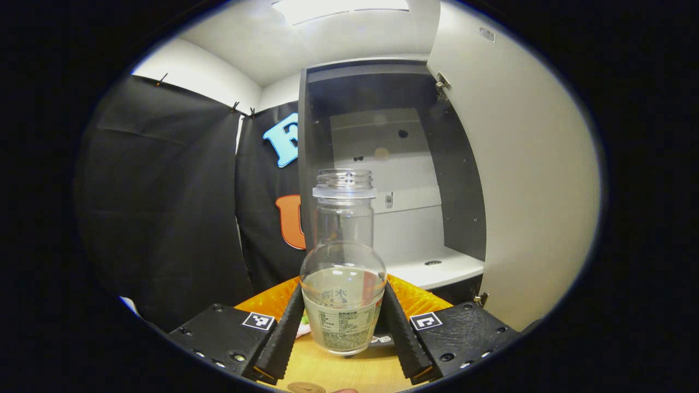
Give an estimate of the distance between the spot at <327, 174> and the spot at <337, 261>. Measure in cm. 5.8 cm
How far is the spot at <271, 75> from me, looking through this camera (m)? 0.641 m
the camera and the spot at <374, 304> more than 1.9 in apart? Yes
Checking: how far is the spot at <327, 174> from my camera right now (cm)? 9.9 cm
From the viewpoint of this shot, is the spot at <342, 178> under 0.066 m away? No
